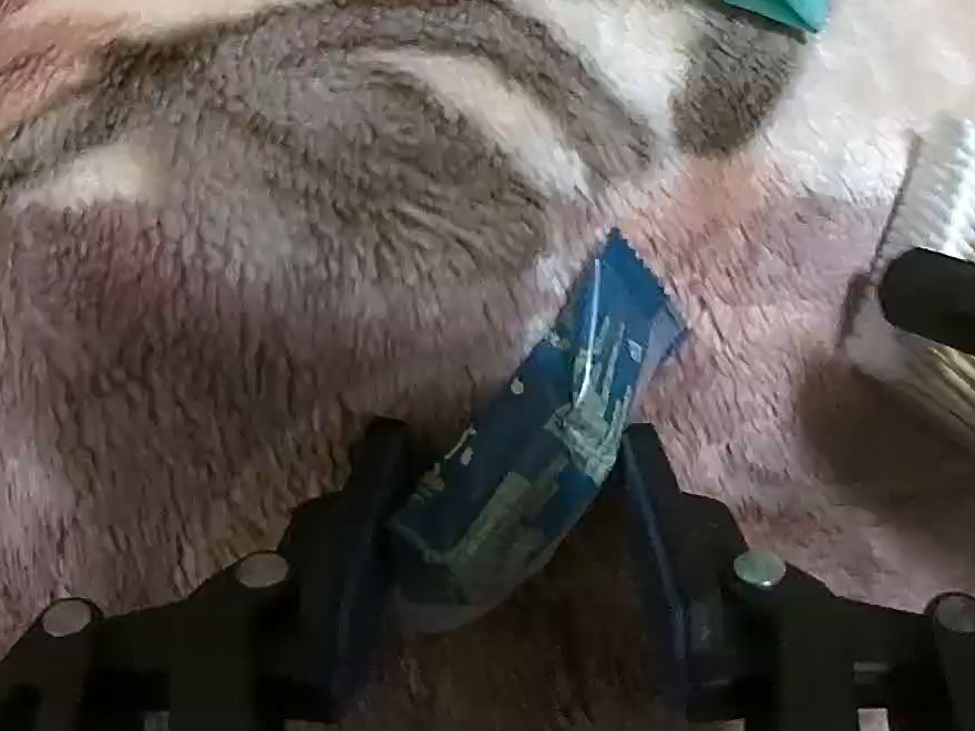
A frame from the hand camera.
> How wide does the blue tissue packet at (496, 504) measure? Give it in cm. Roughly is fine. Return JSON.
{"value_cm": 2}
> I want to know how far the plush floral blanket at (133, 84) is from the camera. Give it in cm. Roughly is fine. Return JSON.
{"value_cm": 11}
> Distance of the blue tissue packet at (496, 504) from the lens? Give it in cm. Roughly is fine. Return JSON.
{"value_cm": 10}
